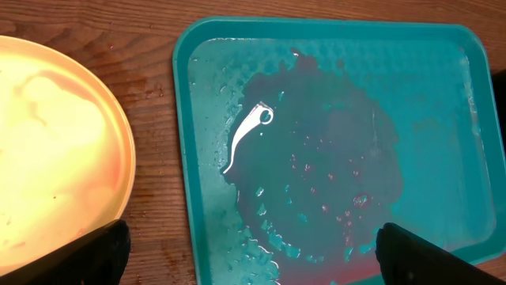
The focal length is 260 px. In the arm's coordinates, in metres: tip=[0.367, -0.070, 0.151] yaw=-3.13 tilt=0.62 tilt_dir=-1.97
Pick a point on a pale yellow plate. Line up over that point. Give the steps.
Pale yellow plate: pixel (67, 150)
Going straight down, the gripper lands at: (206, 196)
Gap right in the picture: about -0.118 m
Gap up in the picture: about 0.040 m
Picture right, in the arm's axes = (cos(yaw), sin(yaw)) = (cos(-3.13), sin(-3.13)) = (-1.000, -0.012)
Picture up, in the arm's axes = (-sin(yaw), cos(yaw)) = (0.012, -1.000)
Move = gap right * picture right + gap up * picture up = -0.118 * (-1.000, -0.012) + 0.040 * (0.012, -1.000) = (0.118, -0.039) m
New position = tip + move = (0.367, -0.070) + (0.118, -0.039) = (0.485, -0.109) m
Distance to move = sqrt(0.118^2 + (-0.039)^2) = 0.124 m
Lined up already (within 0.02 m)? 0.124 >= 0.02, so no
